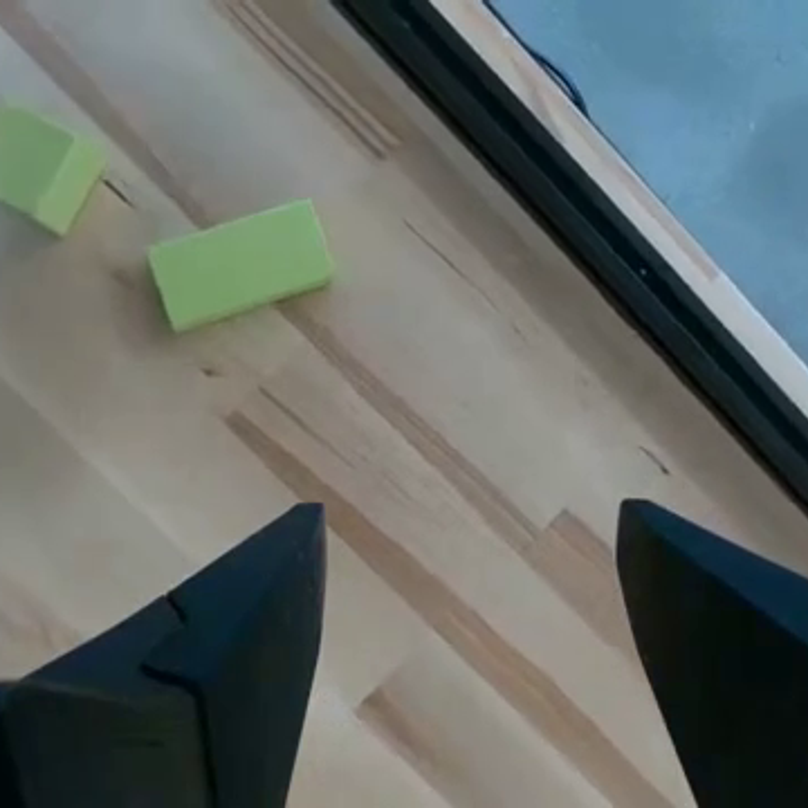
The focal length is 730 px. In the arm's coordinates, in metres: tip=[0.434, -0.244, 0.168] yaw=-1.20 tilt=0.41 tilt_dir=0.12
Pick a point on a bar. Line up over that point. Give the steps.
Bar: at (241, 265)
Where the gripper would land: (390, 472)
Offset right in the picture ≈ -0.055 m
Offset up in the picture ≈ 0.074 m
Picture right, in the arm's axes = (cos(yaw), sin(yaw)) = (cos(-1.20), sin(-1.20)) = (0.362, -0.932)
Picture up, in the arm's axes = (-sin(yaw), cos(yaw)) = (0.932, 0.362)
Move = offset right * picture right + offset up * picture up = -0.055 * (0.362, -0.932) + 0.074 * (0.932, 0.362) = (0.049, 0.078) m
Target = tip + move = (0.434, -0.244) + (0.049, 0.078) = (0.483, -0.166) m
Length of the move = sqrt(0.049^2 + 0.078^2) = 0.092 m
Lined up to begin with (within 0.02 m)? 0.092 >= 0.02, so no
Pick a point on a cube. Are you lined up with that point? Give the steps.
Cube: at (34, 164)
Where the gripper would land: (390, 472)
Offset right in the picture ≈ -0.118 m
Offset up in the picture ≈ 0.102 m
Picture right, in the arm's axes = (cos(yaw), sin(yaw)) = (cos(-1.20), sin(-1.20)) = (0.362, -0.932)
Picture up, in the arm's axes = (-sin(yaw), cos(yaw)) = (0.932, 0.362)
Move = offset right * picture right + offset up * picture up = -0.118 * (0.362, -0.932) + 0.102 * (0.932, 0.362) = (0.052, 0.147) m
Target = tip + move = (0.434, -0.244) + (0.052, 0.147) = (0.486, -0.097) m
Length of the move = sqrt(0.052^2 + 0.147^2) = 0.156 m
Lined up (within 0.02 m)? 0.156 >= 0.02, so no
